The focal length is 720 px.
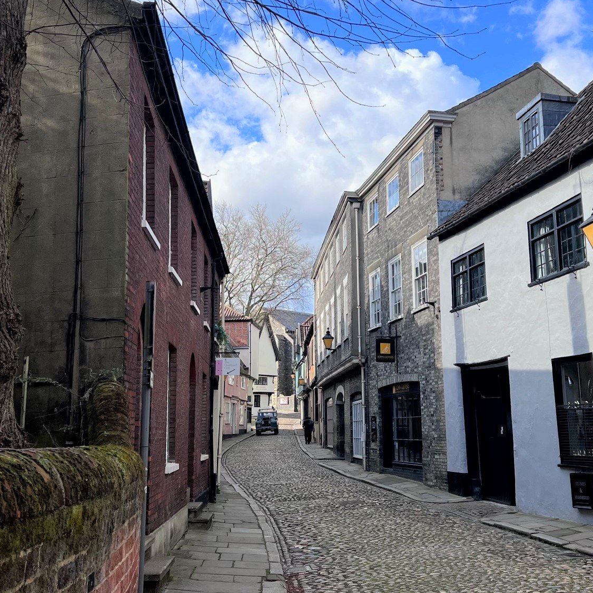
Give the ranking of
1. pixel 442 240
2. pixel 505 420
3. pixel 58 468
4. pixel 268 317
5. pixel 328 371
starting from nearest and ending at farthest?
pixel 58 468
pixel 505 420
pixel 442 240
pixel 328 371
pixel 268 317

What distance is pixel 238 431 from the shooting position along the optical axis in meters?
54.9

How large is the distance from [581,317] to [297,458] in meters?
19.9

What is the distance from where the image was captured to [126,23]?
7442 millimetres

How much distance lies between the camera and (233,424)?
50544 mm

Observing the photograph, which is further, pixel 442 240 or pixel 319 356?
pixel 319 356

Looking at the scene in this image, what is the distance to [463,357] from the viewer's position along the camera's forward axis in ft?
50.5

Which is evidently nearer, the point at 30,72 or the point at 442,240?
the point at 30,72

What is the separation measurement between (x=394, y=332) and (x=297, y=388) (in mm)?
52350

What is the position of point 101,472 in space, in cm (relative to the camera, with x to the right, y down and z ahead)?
(-92, 83, 347)

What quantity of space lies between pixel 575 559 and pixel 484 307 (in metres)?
6.37

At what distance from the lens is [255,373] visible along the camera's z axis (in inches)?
2582

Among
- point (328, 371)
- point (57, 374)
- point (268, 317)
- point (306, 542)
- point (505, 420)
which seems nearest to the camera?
point (57, 374)

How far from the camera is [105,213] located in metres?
7.31

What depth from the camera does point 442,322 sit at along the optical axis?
54.5 feet

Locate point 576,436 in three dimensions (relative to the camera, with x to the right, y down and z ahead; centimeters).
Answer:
(451, 226, 1144)

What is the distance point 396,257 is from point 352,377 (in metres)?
6.89

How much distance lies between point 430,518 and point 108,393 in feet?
25.9

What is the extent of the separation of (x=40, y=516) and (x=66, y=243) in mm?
5120

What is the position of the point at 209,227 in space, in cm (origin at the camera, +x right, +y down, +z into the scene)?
(-180, -143, 1527)

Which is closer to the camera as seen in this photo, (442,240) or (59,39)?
(59,39)

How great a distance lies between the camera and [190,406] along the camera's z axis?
44.8 feet

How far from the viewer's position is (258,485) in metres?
19.3
